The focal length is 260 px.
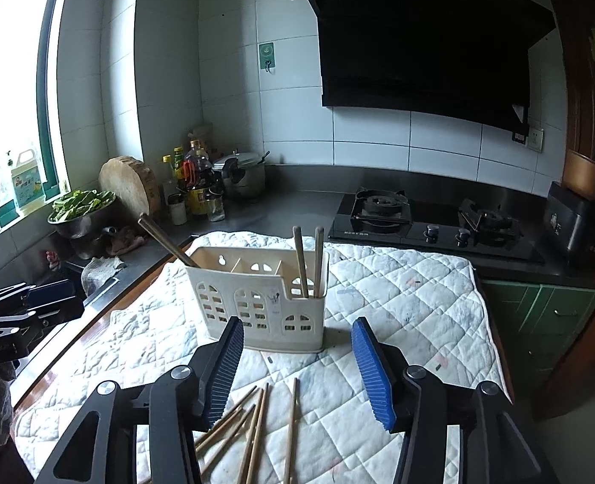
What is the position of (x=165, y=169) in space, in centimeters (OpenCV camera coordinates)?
(-54.4, -30.6, 96.6)

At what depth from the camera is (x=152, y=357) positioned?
348 mm

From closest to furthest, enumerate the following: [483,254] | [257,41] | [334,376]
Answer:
[334,376]
[483,254]
[257,41]

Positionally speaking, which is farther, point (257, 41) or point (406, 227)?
point (257, 41)

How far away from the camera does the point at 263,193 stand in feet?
3.75

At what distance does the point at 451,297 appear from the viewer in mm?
442

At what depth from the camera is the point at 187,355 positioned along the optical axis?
35.8 cm

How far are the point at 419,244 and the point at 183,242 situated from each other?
2.337ft

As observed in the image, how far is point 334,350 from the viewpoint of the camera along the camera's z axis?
0.36 meters

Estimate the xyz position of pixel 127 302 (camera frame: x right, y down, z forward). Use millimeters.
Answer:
(-379, 129, 486)

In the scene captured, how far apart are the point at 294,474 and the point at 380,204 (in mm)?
787

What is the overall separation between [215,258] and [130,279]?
1.281 feet

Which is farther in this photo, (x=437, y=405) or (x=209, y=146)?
(x=209, y=146)

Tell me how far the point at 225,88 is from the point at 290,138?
0.41m

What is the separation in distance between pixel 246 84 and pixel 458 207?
1079 millimetres

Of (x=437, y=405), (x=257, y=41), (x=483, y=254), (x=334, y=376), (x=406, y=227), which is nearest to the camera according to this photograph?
(x=437, y=405)

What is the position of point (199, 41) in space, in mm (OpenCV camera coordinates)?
(-480, -1012, 962)

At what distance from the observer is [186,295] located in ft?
1.64

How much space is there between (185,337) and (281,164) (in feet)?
3.03

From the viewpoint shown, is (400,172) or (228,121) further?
(228,121)

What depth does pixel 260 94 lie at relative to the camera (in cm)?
104.1

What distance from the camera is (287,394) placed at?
11.79 inches

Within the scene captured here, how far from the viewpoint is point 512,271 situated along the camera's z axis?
0.55m
